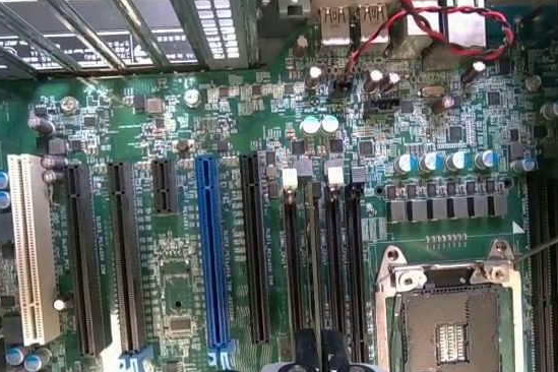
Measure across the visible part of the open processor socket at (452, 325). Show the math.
Physical size ≈ 7.7 cm
Edges: (377, 329), (523, 322)
Size in the image = √((523 - 377)² + (329 - 322)²) = 146 px
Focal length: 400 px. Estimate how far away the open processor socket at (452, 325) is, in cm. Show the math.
Depth = focal length × physical size / size in the image = 400 × 7.7 / 146 = 21.1 cm
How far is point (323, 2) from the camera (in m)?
0.174
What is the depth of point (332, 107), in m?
0.197
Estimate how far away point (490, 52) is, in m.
0.199
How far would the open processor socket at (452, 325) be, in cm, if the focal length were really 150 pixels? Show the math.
Depth = focal length × physical size / size in the image = 150 × 7.7 / 146 = 7.9 cm
